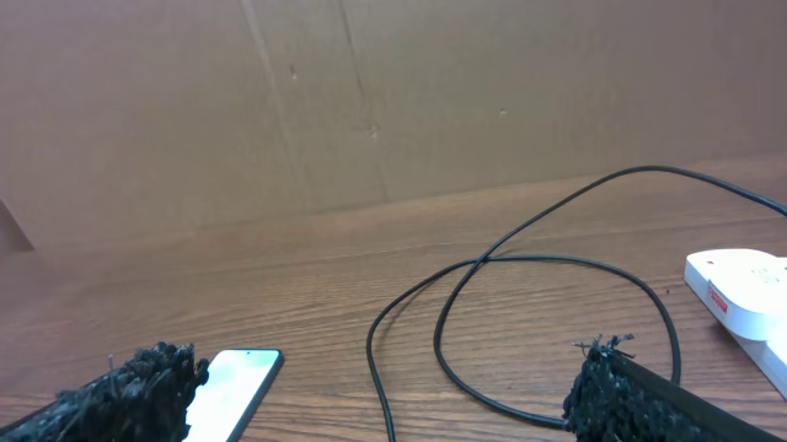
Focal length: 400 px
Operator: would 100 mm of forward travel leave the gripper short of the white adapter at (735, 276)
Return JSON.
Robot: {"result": true}
